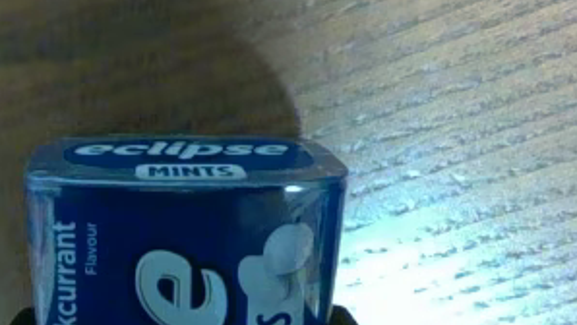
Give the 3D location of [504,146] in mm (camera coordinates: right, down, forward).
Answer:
(32, -3, 104)

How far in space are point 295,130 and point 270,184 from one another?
0.027 m

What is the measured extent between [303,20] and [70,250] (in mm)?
47

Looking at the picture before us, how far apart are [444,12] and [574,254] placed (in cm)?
4.5

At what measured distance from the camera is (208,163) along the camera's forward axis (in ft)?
0.252

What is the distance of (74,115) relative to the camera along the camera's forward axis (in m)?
0.089

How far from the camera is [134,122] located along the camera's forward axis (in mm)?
92

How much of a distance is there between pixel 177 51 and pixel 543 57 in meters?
0.055

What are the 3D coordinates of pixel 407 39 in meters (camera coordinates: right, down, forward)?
(0.017, -0.018, 0.097)

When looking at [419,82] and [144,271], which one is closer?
[144,271]

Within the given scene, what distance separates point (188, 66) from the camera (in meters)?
0.091

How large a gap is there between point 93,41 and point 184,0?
15 mm

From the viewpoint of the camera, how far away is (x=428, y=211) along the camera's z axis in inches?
4.09

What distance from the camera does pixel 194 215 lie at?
0.069 metres

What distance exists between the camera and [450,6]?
0.097m

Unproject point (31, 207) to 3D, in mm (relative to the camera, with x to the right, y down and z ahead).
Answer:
(-30, 5, 70)

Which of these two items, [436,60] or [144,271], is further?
[436,60]

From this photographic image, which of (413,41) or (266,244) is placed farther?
(413,41)

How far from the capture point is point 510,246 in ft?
0.354

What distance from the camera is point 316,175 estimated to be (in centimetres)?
7.6
